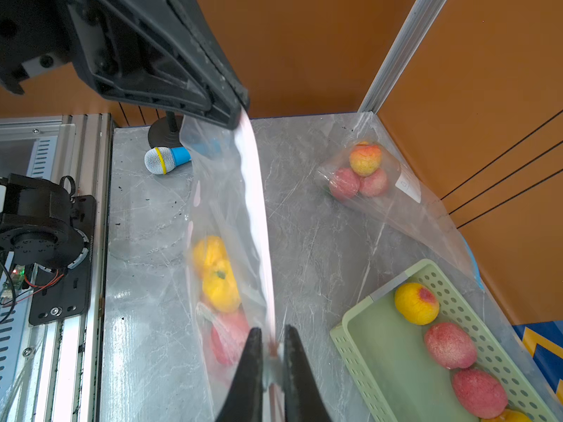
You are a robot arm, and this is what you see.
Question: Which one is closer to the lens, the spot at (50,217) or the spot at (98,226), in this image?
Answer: the spot at (50,217)

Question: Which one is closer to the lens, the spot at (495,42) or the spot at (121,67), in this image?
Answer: the spot at (121,67)

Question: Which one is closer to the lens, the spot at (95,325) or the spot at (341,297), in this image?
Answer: the spot at (95,325)

